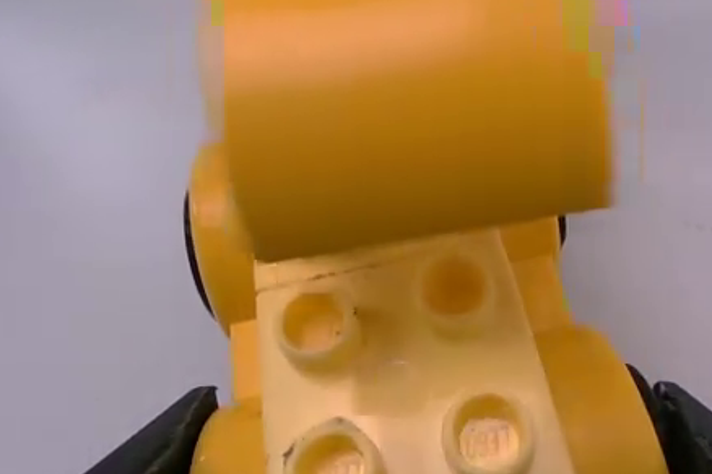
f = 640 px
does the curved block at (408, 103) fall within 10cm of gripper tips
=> Yes
